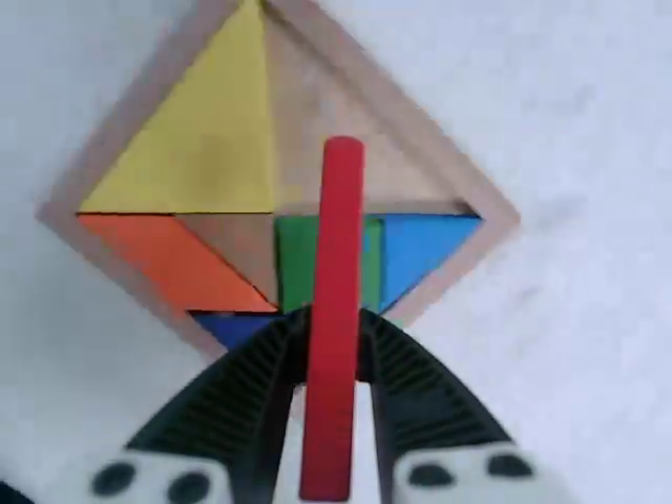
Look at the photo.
What's the depth of the spot at (x=13, y=143) in this frame? Round it. 6 inches
is the tray seen at (x=490, y=223) closer than 8.8 inches to the camera Yes
closer one? the spot at (x=569, y=335) / the bare wood-coloured triangle seen at (x=347, y=117) The bare wood-coloured triangle seen at (x=347, y=117)
What's the depth to the spot at (x=201, y=170)? Round it. 6 inches
How far off is the spot at (x=50, y=138) from whoever took this picture? Round it. 6 inches
Does the spot at (x=26, y=280) fall at a range of less than 10 inches from the camera? Yes
